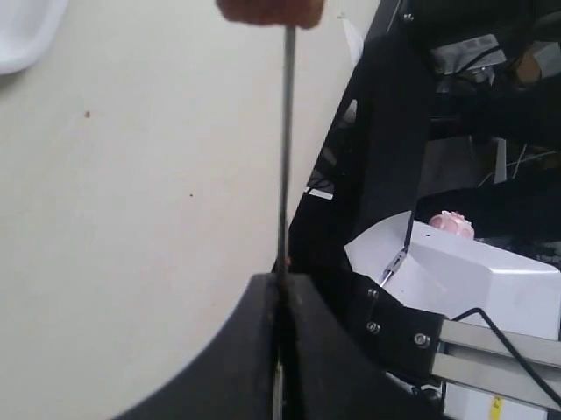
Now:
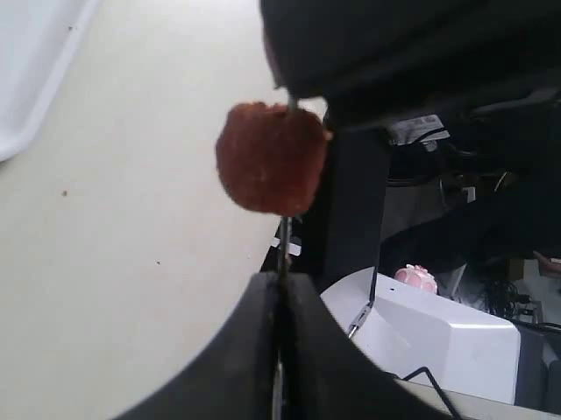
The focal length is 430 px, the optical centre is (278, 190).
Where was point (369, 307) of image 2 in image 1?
[404, 252]
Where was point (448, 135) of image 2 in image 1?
[503, 59]
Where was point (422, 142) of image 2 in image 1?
[470, 70]
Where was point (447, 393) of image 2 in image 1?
[505, 334]
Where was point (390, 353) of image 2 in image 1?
[426, 299]
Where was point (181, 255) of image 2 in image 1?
[214, 189]
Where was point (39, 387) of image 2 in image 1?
[69, 323]
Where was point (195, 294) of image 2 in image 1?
[229, 231]
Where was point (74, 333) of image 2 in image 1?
[105, 268]
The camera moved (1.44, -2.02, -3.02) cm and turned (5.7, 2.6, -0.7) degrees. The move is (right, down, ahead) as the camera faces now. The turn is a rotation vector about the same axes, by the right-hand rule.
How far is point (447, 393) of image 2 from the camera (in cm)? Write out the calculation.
In image 1: (505, 334)
Lens distortion: small
Without the rotation = (505, 334) rotated by (-5.7, -2.6, 0.7) degrees = (487, 382)
Shift in x = 487 - 447 = 40 px
Pixels from centre = 487 - 278 = 209 px
Depth = (focal length * move right - pixels from centre * move ahead) / shift = (430 * 1.44 - 209 * (-3.02)) / 40 = (619.2 - (-631.18)) / 40 = 1250.38 / 40 = 31.3 cm
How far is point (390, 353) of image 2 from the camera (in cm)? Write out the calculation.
In image 1: (426, 299)
Lens distortion: small
Without the rotation = (426, 299) rotated by (-5.7, -2.6, 0.7) degrees = (407, 346)
Shift in x = 407 - 390 = 17 px
Pixels from centre = 407 - 278 = 129 px
Depth = (focal length * move right - pixels from centre * move ahead) / shift = (430 * 1.44 - 129 * (-3.02)) / 17 = (619.2 - (-389.58)) / 17 = 1008.78 / 17 = 59.3 cm
